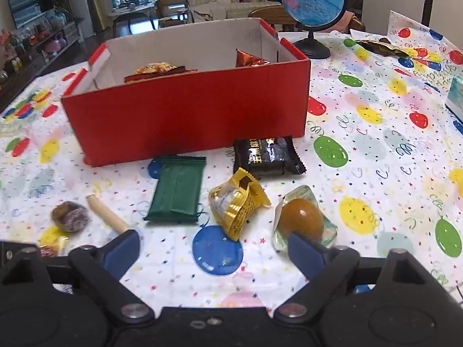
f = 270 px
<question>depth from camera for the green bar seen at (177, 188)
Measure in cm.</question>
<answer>Somewhere near 26.8 cm.</answer>
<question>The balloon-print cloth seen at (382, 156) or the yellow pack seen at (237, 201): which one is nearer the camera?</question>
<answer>The nearer one is the yellow pack.</answer>
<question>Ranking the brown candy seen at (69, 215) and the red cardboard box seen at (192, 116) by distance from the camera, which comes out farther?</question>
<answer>Looks like the red cardboard box.</answer>
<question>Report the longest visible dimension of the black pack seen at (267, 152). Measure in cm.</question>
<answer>Around 6.9 cm, longest side.</answer>
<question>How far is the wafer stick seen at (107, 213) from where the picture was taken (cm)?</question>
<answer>About 25.4 cm from the camera.</answer>
